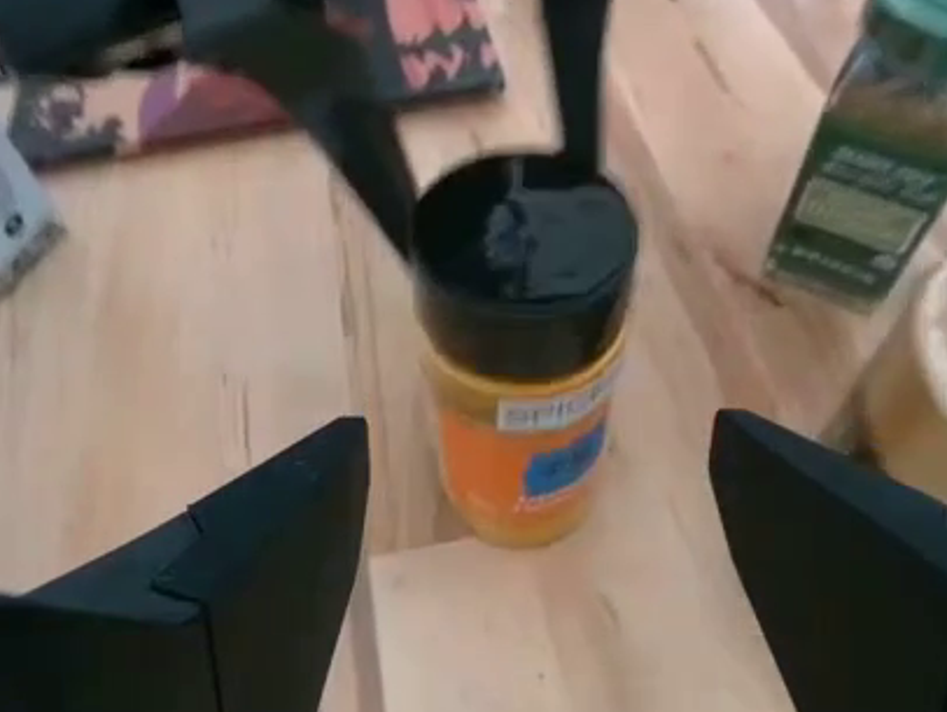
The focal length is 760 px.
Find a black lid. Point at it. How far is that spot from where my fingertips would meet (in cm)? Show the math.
Where the fingertips would meet: at (552, 448), depth ≈ 11.0 cm
Black lid: at (525, 222), depth ≈ 14.9 cm
Forward = object depth - fingertip depth = 14.9 - 11.0 = 3.9 cm
Right of the fingertips ≈ -0.1 cm
Down from the fingertips ≈ -3.7 cm
Total distance = √(forward² + right² + down²) = √(3.9² + (-0.1)² + (-3.7)²) = 5.4 cm
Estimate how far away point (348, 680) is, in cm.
19.8
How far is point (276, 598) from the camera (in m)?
0.070
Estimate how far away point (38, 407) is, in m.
0.251
